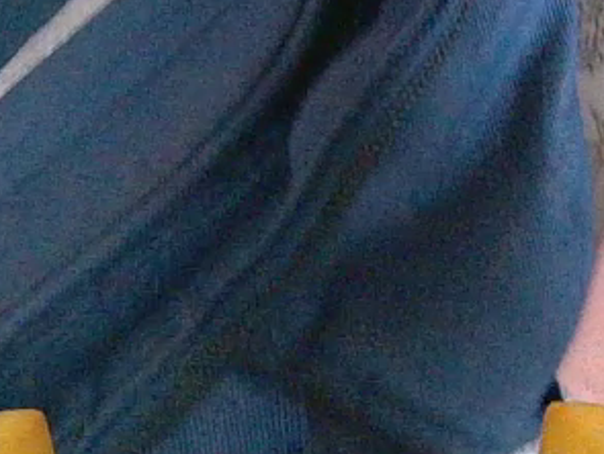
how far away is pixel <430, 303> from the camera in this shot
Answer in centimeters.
14.1 cm.
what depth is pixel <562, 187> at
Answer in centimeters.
14.4 cm.
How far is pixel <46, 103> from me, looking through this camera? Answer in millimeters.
182 mm.
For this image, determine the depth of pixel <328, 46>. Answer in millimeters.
160 mm.
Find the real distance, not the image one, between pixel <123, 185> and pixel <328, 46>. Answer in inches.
2.1 in.
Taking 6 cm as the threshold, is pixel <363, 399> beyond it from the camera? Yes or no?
Yes.
